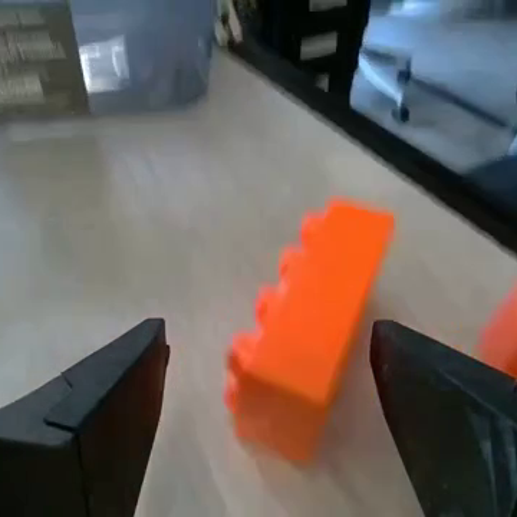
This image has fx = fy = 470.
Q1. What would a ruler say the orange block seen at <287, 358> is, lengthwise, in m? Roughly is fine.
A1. Probably 0.06 metres.

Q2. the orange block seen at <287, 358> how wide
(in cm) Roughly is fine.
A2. Best guess: 2 centimetres.

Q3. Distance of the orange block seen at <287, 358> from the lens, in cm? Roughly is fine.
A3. Estimated at 9 centimetres.

